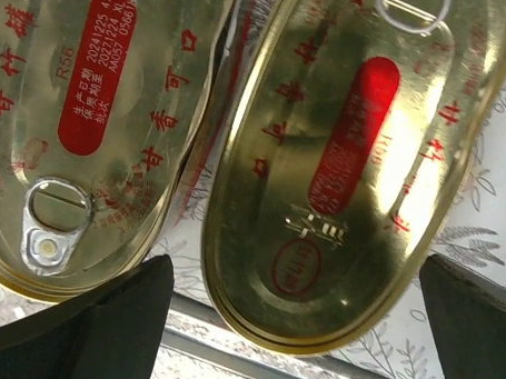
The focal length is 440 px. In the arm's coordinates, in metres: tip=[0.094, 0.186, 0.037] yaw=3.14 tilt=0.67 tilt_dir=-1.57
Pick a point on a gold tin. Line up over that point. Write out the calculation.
Gold tin: pixel (380, 66)
Spot straight below the gripper: (297, 267)
Error right in the image ≈ 0.025 m
Error up in the image ≈ 0.065 m
Image right, in the arm's axes = (cos(yaw), sin(yaw)) = (cos(3.14), sin(3.14)) = (-1.000, 0.002)
Image up, in the arm's axes = (-sin(yaw), cos(yaw)) = (-0.002, -1.000)
Move = error right · image right + error up · image up = 0.025 · (-1.000, 0.002) + 0.065 · (-0.002, -1.000) = (-0.025, -0.065) m
Goal = tip + move = (0.094, 0.186) + (-0.025, -0.065) = (0.069, 0.121) m
Length of the move = √((-0.025)² + (-0.065)²) = 0.070 m
Lined up to begin with (within 0.02 m)? 0.070 ≥ 0.02, so no
